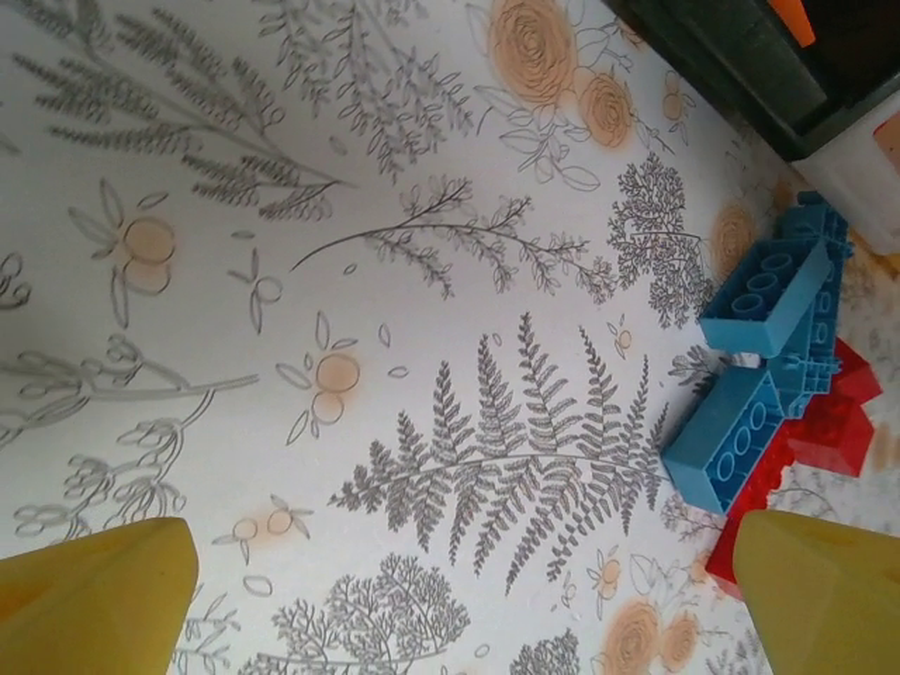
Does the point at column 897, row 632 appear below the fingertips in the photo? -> Yes.
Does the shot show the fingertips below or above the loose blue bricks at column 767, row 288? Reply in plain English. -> The fingertips appear below the loose blue bricks at column 767, row 288 in the shot.
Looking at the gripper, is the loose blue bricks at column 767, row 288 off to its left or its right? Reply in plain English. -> With respect to the fingers, the loose blue bricks at column 767, row 288 is located on the right.
